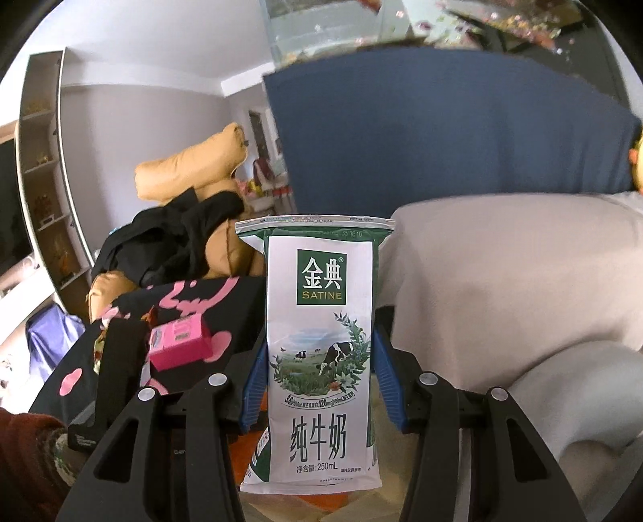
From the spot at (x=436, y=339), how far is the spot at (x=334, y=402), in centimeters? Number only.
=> 8.9
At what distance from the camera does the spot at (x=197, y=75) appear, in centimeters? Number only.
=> 276.2
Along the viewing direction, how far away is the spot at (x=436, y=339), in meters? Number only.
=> 0.152
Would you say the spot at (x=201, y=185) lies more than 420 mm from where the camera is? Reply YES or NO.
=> YES
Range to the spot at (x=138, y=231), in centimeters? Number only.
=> 68.8
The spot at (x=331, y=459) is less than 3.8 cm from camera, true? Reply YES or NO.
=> NO
